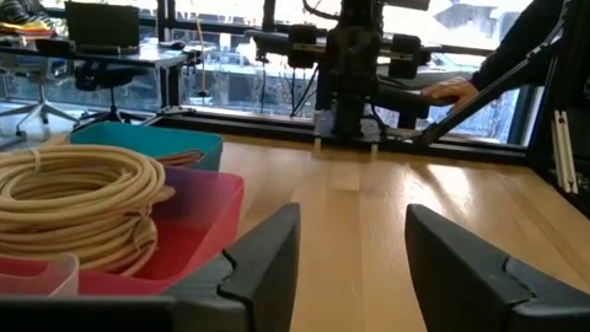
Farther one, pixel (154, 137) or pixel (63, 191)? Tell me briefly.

Of pixel (154, 137) and pixel (63, 191), the one farther from the camera is pixel (154, 137).

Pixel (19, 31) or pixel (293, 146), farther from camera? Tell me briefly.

Checking pixel (19, 31) against pixel (293, 146), the farther from the camera turns out to be pixel (19, 31).

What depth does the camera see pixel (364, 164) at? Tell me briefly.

The distance from the camera to pixel (364, 164) is 68.4 centimeters.

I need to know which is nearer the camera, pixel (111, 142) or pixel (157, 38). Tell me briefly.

Of pixel (111, 142) and pixel (157, 38), the shallower in depth is pixel (111, 142).

